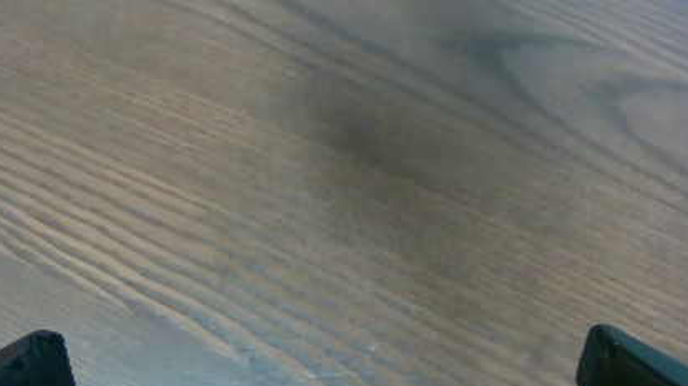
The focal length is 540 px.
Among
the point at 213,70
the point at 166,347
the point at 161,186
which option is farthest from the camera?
the point at 213,70

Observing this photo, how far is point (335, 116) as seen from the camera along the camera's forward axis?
0.352 metres

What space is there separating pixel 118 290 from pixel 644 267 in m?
0.320

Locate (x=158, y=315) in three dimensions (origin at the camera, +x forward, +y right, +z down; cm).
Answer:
(31.5, -11.0, 7.2)

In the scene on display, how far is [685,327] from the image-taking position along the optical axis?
0.335 meters

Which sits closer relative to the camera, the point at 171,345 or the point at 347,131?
the point at 171,345

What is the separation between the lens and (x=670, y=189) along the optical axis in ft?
1.166

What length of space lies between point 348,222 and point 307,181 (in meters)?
0.037

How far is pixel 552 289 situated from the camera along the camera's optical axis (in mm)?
335

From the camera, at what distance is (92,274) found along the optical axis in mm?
318

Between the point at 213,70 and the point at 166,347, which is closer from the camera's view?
the point at 166,347

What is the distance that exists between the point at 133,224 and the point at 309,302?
0.388ft

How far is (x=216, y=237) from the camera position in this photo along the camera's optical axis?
0.328 meters

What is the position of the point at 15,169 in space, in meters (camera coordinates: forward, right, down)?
(0.329, -0.210, -0.015)

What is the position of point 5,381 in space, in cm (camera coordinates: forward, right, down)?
(7.6, -4.9, 2.8)

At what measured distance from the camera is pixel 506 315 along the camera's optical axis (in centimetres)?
32.9

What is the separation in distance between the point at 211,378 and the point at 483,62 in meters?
0.266

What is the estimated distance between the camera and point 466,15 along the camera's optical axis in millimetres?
376

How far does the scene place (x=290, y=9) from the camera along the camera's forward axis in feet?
1.212

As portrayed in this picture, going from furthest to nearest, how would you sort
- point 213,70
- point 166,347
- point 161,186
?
point 213,70 > point 161,186 > point 166,347

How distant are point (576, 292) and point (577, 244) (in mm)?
29

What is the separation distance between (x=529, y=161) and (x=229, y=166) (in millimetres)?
193

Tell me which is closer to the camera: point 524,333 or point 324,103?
point 524,333
